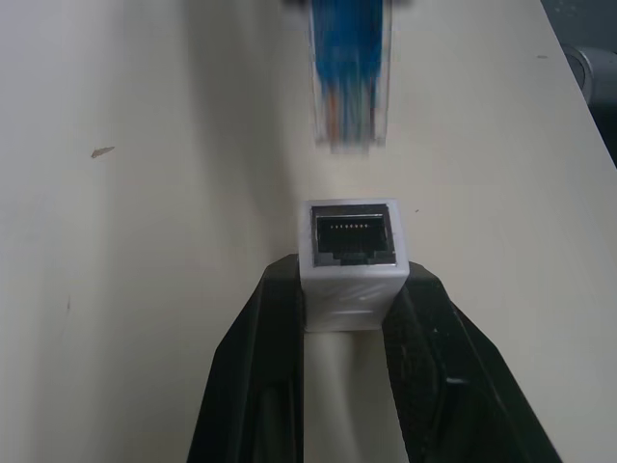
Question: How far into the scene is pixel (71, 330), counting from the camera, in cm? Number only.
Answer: 9.3

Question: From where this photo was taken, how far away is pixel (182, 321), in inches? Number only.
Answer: 3.7

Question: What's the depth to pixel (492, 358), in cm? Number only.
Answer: 6.3

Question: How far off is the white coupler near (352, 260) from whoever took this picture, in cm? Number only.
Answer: 7.5

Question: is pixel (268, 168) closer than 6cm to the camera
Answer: No.

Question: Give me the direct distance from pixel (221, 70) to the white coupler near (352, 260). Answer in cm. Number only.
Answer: 9.2

